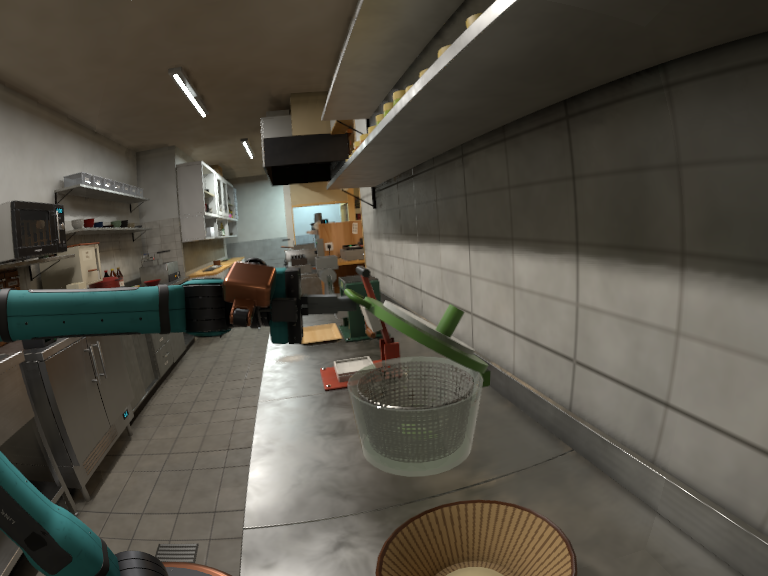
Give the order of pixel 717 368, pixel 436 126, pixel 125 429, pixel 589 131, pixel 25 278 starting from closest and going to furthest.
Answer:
pixel 717 368 < pixel 589 131 < pixel 436 126 < pixel 25 278 < pixel 125 429

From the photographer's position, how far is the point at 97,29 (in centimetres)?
135.9

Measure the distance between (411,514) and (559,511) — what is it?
0.209 meters

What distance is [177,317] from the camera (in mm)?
504

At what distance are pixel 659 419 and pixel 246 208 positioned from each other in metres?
8.201

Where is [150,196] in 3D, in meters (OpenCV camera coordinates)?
(-2.943, -1.153, 4.171)

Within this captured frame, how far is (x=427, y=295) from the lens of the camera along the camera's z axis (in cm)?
129.9

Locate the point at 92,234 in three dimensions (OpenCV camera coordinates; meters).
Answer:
(-2.766, -0.508, 2.921)

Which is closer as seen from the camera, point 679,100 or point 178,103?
point 679,100

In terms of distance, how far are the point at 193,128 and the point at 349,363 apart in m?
3.832

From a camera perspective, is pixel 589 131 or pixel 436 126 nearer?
pixel 589 131

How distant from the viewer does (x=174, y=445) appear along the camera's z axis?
2.107m

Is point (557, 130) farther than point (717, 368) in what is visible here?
Yes

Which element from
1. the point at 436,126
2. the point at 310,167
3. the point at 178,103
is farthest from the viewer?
the point at 310,167

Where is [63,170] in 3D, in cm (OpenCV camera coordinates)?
(-269.5, -98.8, 236.0)

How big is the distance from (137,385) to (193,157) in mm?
3786

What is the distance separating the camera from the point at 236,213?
711.1 centimetres

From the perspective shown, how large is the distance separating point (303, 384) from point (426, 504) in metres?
0.558

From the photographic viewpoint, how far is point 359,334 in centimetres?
134.5

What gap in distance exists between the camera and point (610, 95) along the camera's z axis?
0.425 metres

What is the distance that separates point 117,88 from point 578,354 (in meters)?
3.260

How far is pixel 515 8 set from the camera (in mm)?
258

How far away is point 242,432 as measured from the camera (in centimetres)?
230.9
